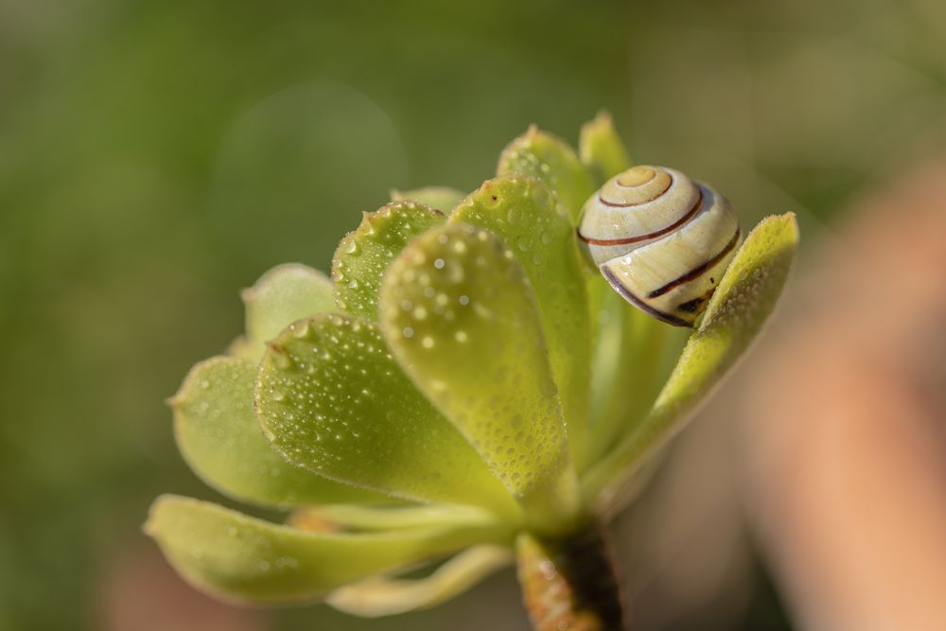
| viewer distance to the snail shell at <659, 239> | 15.0 cm. |
| range the spot at <718, 324> to the snail shell at <659, 239> | 1.2 cm. |
| the leaf with serrated edge at <287, 552> z-depth | 15.3 cm. |
| direct distance the leaf with serrated edge at <287, 552>–the spot at <291, 486> | 1.0 cm. |
| the spot at <453, 471> depth value | 15.1 cm. |
| point-to-point distance the spot at <609, 161>–the spot at <453, 471> | 4.5 cm. |
| which nearer the spot at <718, 324> vs the spot at <609, 161> | The spot at <718, 324>. |
| measured depth of the spot at <291, 486> | 16.0 cm. |
